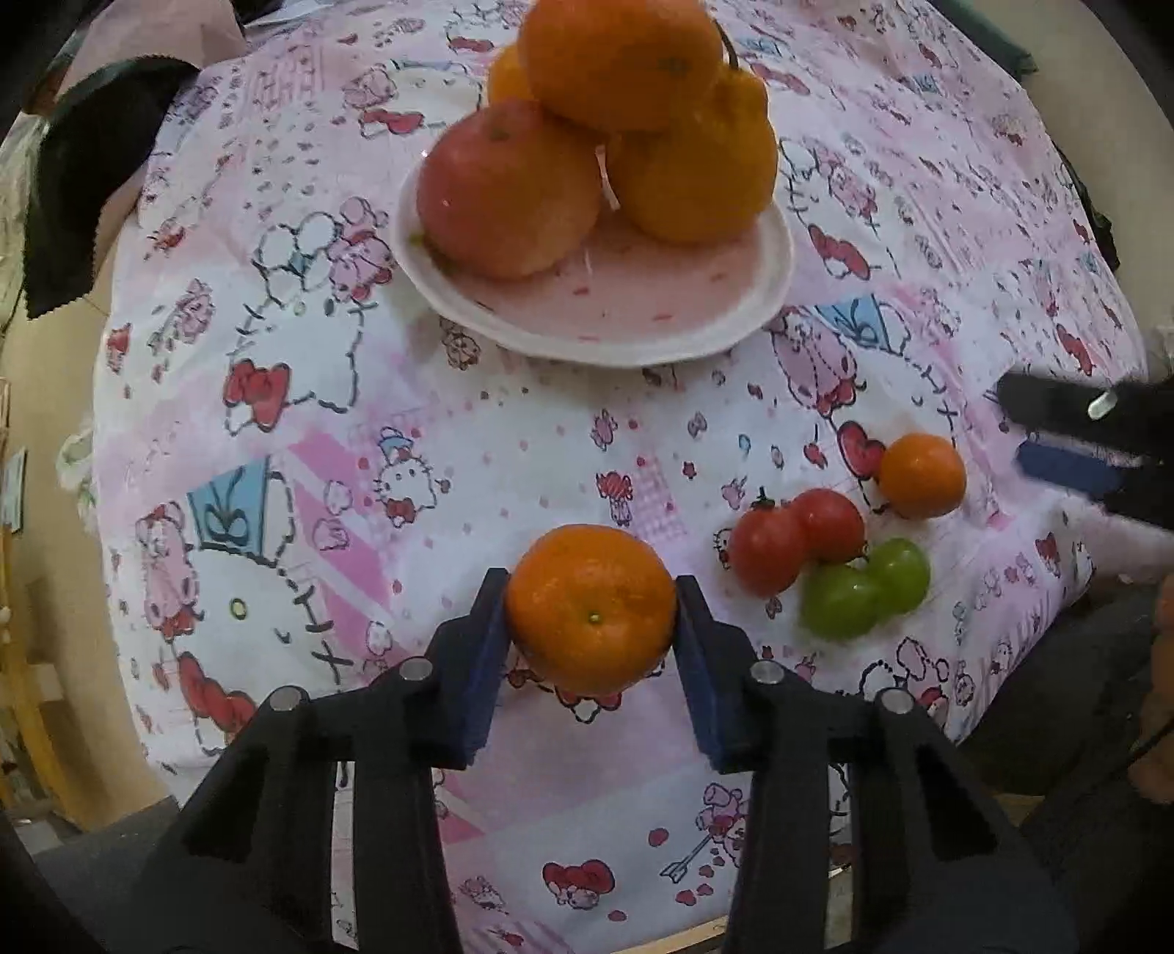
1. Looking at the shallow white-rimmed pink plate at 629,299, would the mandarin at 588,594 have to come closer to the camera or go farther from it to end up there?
Farther
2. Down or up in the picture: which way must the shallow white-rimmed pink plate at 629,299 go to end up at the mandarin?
Down
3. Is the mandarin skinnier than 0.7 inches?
No
